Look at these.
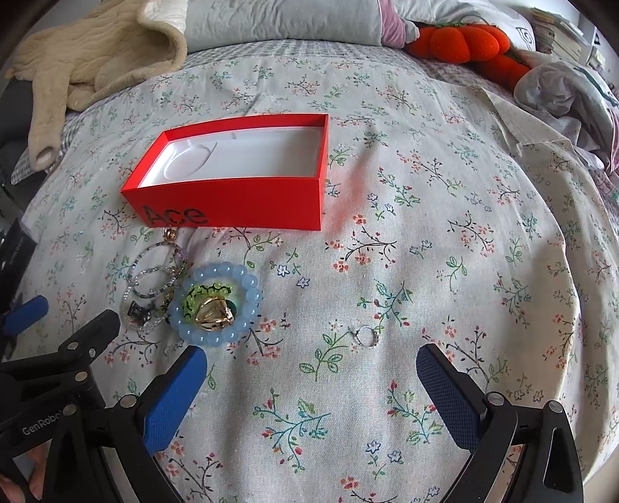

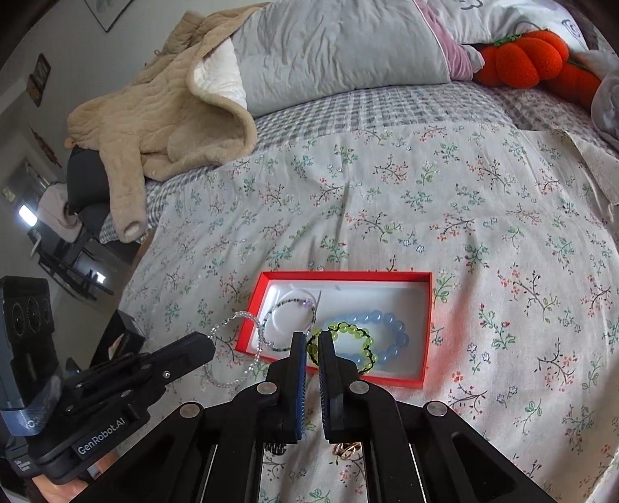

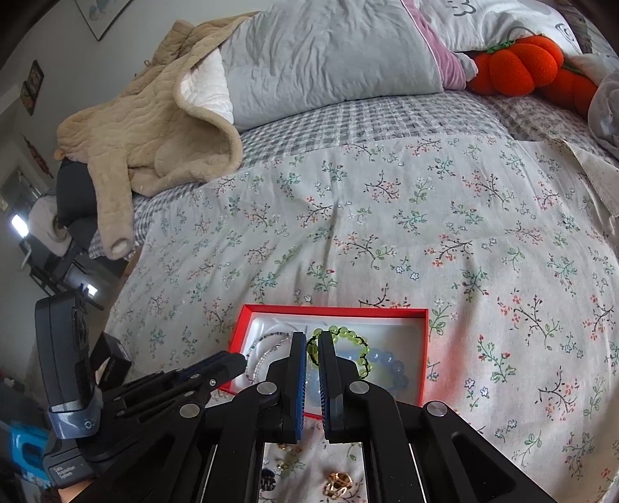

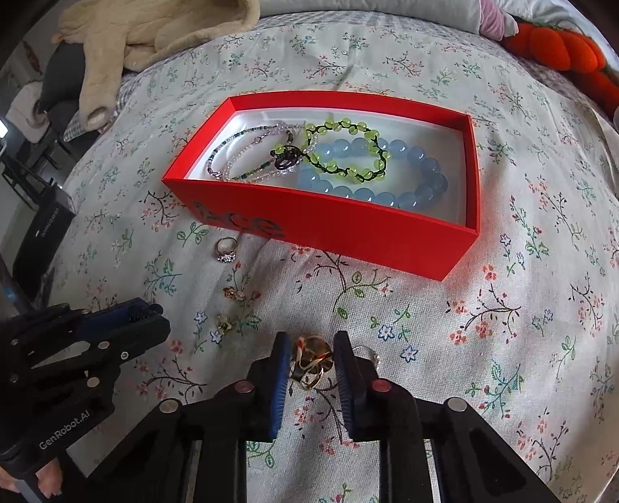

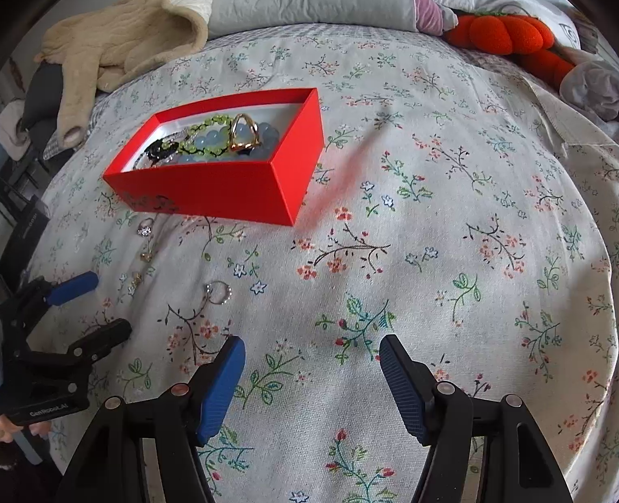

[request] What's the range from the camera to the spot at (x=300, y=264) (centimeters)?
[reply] 15.3 centimeters
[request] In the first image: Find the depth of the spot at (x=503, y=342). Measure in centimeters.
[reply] 15.0 centimeters
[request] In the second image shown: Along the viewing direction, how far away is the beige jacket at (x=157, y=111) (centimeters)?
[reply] 73.4 centimeters
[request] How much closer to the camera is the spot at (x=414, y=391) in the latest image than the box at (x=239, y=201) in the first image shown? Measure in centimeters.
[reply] 11.2 centimeters
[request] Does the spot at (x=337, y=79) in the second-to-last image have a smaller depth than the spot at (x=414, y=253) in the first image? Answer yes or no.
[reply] No
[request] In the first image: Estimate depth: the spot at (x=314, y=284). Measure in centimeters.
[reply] 18.5 centimeters
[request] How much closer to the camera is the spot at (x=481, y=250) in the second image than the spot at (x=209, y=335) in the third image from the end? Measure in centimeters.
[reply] 7.6 centimeters
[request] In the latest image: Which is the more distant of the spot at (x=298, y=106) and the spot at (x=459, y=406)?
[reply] The spot at (x=298, y=106)
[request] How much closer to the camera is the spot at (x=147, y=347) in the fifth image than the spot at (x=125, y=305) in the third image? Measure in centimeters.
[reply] 31.3 centimeters
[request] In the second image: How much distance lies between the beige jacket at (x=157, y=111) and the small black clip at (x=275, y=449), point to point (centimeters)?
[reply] 108.0 centimeters
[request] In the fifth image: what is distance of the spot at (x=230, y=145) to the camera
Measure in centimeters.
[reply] 15.8 centimeters
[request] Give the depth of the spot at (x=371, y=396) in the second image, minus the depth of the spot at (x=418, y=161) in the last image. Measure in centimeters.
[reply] -11.9 centimeters
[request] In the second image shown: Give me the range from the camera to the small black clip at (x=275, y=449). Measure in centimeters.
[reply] 19.9 centimeters
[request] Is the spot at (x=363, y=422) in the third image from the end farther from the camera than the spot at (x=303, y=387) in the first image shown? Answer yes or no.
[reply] No
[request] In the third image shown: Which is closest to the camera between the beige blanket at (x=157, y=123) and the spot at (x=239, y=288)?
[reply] The spot at (x=239, y=288)
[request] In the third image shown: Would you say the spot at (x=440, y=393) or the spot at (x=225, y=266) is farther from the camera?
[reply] The spot at (x=225, y=266)
